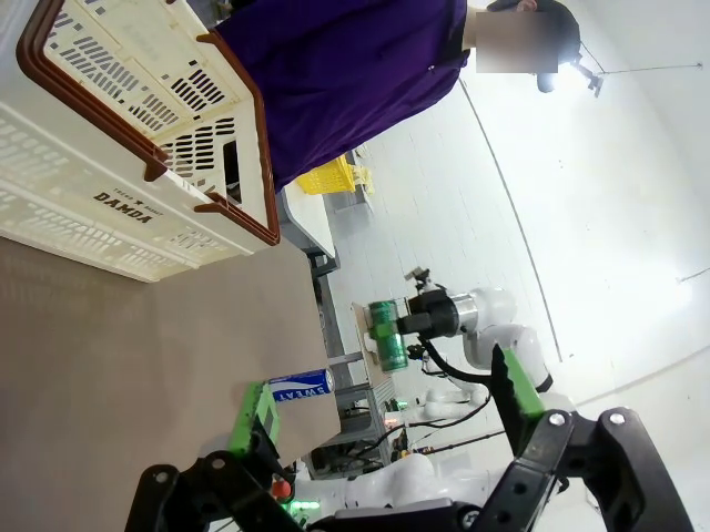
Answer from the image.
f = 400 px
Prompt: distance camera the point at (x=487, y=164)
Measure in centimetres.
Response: 430.3

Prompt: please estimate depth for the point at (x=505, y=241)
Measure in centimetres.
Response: 418.1

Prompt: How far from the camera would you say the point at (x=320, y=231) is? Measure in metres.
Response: 1.632

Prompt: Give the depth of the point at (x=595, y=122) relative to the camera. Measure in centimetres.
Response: 390.7

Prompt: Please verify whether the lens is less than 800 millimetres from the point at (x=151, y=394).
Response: Yes.

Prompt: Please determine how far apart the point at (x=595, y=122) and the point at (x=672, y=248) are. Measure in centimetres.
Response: 172.2

